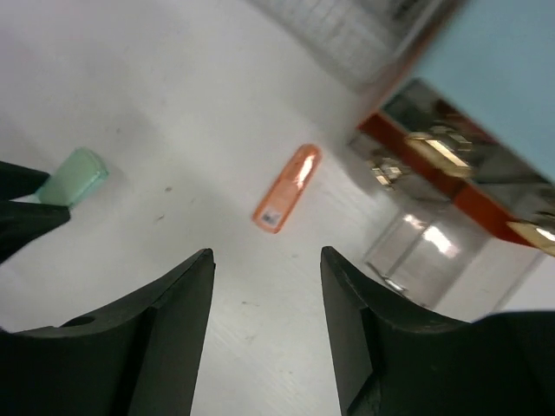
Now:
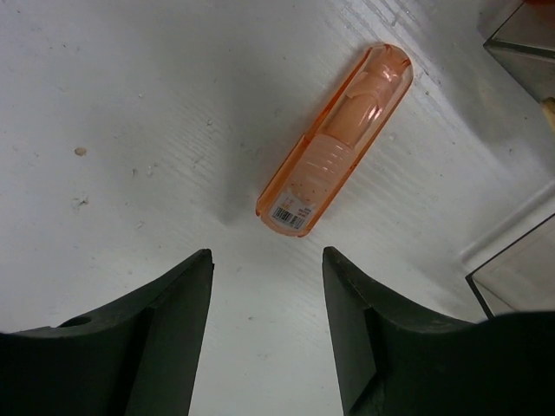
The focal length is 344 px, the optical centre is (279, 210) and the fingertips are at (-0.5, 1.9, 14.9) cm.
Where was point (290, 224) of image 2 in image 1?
[270, 223]
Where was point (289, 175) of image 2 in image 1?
[270, 197]
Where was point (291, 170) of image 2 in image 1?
[271, 195]
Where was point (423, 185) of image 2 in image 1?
[335, 206]
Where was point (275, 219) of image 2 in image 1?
[262, 220]
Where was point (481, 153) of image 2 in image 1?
[361, 193]
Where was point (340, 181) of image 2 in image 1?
[294, 201]
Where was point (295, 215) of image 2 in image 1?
[272, 218]
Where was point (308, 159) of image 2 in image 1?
[278, 189]
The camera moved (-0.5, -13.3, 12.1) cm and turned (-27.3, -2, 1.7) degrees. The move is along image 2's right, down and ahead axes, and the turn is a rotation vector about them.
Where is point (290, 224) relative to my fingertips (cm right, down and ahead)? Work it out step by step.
Same point in image 1: (270, 223)
Lens distortion: small
Corrected for the turn = (270, 223) rotated by (27.3, 2, -1.7) degrees = (280, 49)
Parallax in y = 49 - 224 = -175 px
Pixels from centre = 49 - 210 = -161 px
Depth = (focal length * move down - pixels from centre * move ahead) / parallax = (344 * (-13.3) - (-161) * 12.1) / (-175) = (-4575.2 - (-1948.1)) / (-175) = -2627.1 / (-175) = 15.0 cm
Right of the camera = (x - centre x) * depth / focal length = (290 - 279) * 15.0 / 344 = 0.5 cm
Down from the camera = (y - centre y) * depth / focal length = (224 - 210) * 15.0 / 344 = 0.6 cm
Offset = (right, down, depth) - fingertips = (0.5, 0.6, 15.0) - (-0.5, 1.9, 14.9) = (1.0, -1.3, 0.1) cm
Would closing now pinch that exact spot? maybe
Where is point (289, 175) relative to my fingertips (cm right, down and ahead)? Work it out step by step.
Same point in image 1: (270, 197)
Lens distortion: small
Corrected for the turn = (270, 197) rotated by (27.3, 2, -1.7) degrees = (279, 16)
Parallax in y = 16 - 175 = -159 px
Pixels from centre = 16 - 210 = -194 px
Depth = (focal length * move down - pixels from centre * move ahead) / parallax = (344 * (-13.3) - (-194) * 12.1) / (-159) = (-4575.2 - (-2347.4)) / (-159) = -2227.8 / (-159) = 14.0 cm
Right of the camera = (x - centre x) * depth / focal length = (289 - 279) * 14.0 / 344 = 0.4 cm
Down from the camera = (y - centre y) * depth / focal length = (175 - 210) * 14.0 / 344 = -1.4 cm
Offset = (right, down, depth) - fingertips = (0.4, -1.4, 14.0) - (-0.5, 1.9, 14.9) = (0.9, -3.3, -0.9) cm
Would closing now pinch that exact spot? no
